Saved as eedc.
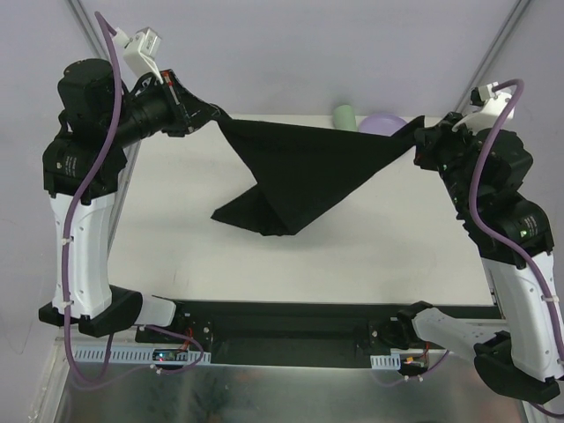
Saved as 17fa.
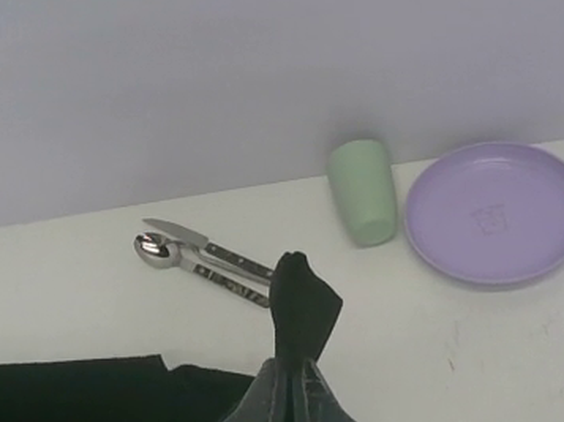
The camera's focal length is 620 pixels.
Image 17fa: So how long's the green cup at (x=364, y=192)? Approximately 12.6 cm.
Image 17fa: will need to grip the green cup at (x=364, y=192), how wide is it Approximately 7.2 cm.
